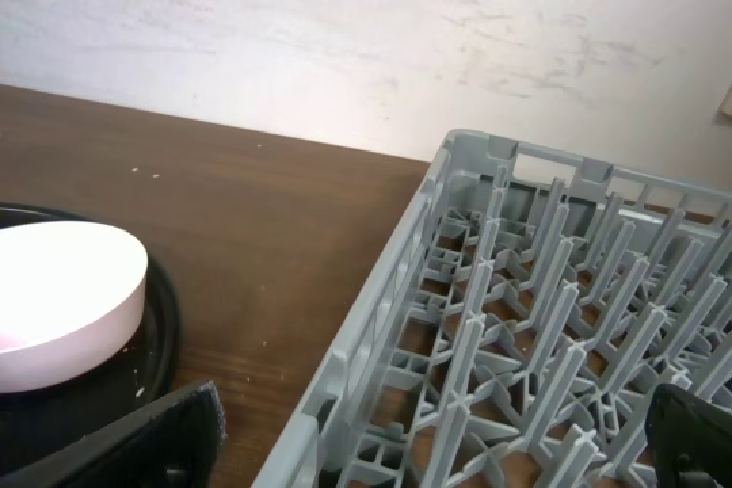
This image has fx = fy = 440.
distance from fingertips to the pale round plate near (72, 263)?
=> 0.321 metres.
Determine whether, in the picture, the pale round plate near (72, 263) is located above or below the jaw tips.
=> Above.
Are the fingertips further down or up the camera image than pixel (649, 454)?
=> Up.
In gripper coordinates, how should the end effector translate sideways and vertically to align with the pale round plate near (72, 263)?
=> 0.247 metres to the left / 0.067 metres down.
